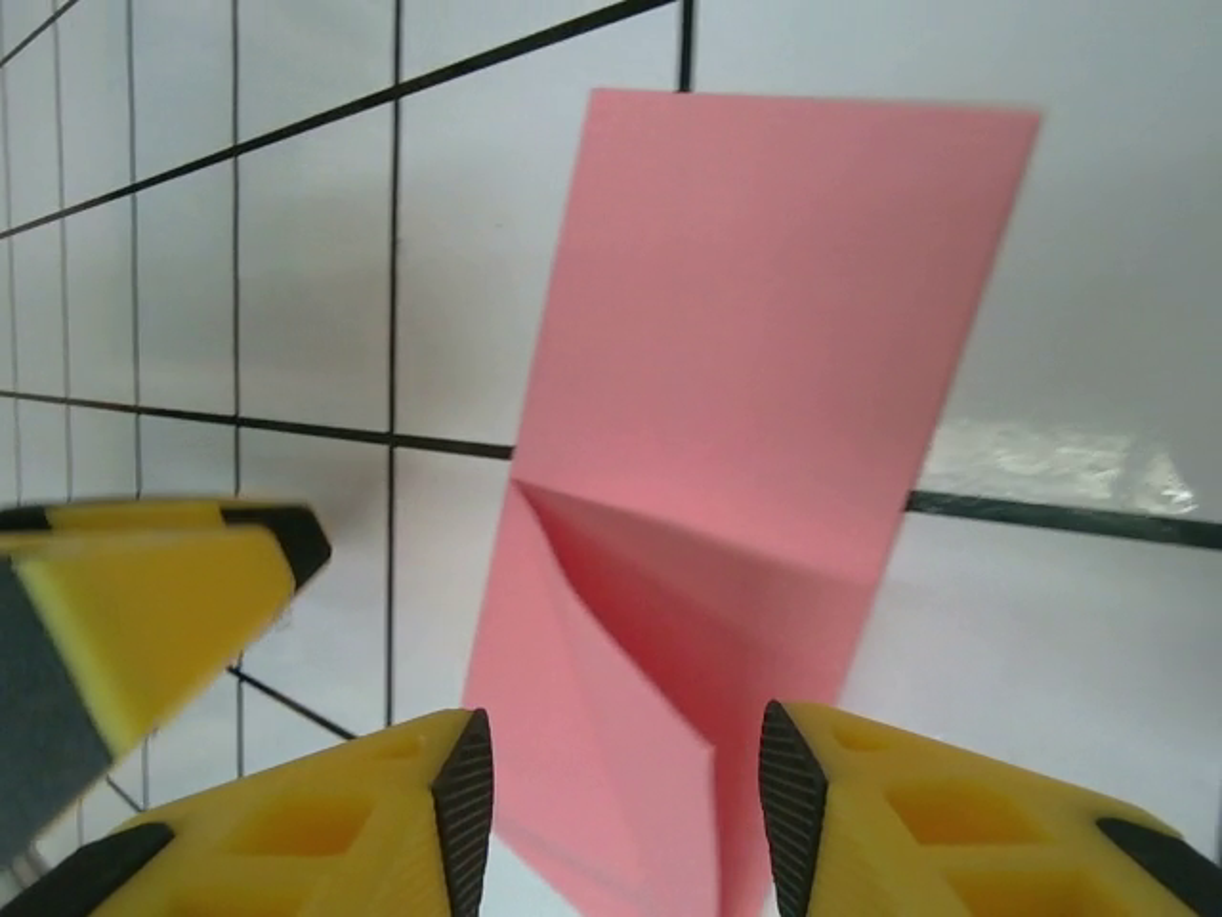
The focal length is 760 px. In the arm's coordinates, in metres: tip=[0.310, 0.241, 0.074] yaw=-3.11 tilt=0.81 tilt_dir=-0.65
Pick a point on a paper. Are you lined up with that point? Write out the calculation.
Paper: at (764, 363)
Spot straight below the gripper: (836, 647)
Offset right in the image: about -0.012 m
Offset up in the image: about 0.053 m
Image right, in the arm's axes = (cos(yaw), sin(yaw)) = (cos(-3.11), sin(-3.11)) = (-1.000, -0.032)
Image up, in the arm's axes = (-sin(yaw), cos(yaw)) = (0.032, -1.000)
Move = offset right * image right + offset up * image up = -0.012 * (-1.000, -0.032) + 0.053 * (0.032, -1.000) = (0.014, -0.053) m
New position = tip + move = (0.310, 0.241) + (0.014, -0.053) = (0.324, 0.188) m
Length of the move = sqrt(0.014^2 + (-0.053)^2) = 0.055 m
Lined up (within 0.02 m)? 0.055 >= 0.02, so no
